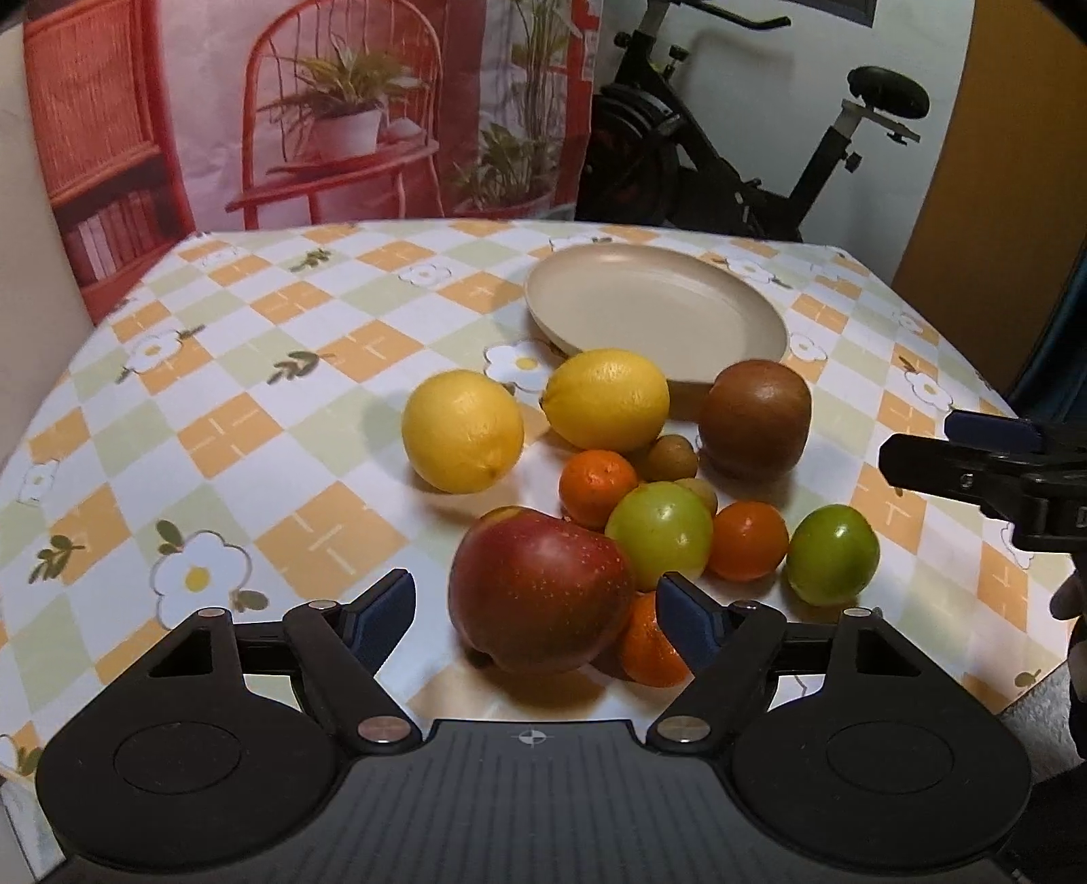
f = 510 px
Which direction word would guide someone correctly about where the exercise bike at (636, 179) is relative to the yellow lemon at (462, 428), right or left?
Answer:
right
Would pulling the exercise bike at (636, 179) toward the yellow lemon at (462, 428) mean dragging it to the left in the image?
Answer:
yes
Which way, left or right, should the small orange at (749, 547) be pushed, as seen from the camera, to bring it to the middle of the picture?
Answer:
left
